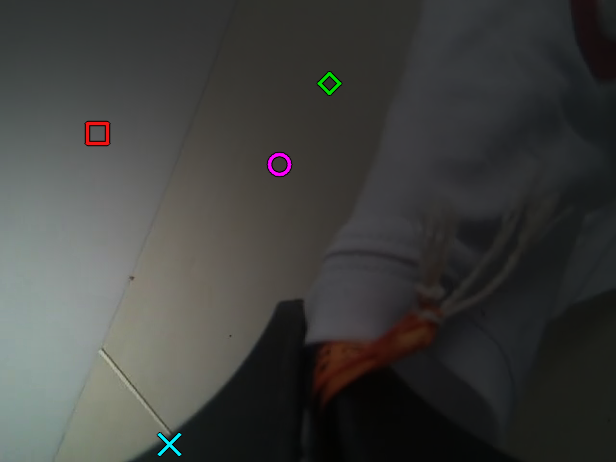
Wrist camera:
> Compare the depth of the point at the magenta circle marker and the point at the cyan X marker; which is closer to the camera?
I'd say the point at the cyan X marker.
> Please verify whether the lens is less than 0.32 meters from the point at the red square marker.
No
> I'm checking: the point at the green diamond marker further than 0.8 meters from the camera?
No
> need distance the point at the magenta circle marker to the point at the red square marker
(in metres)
~0.210 meters
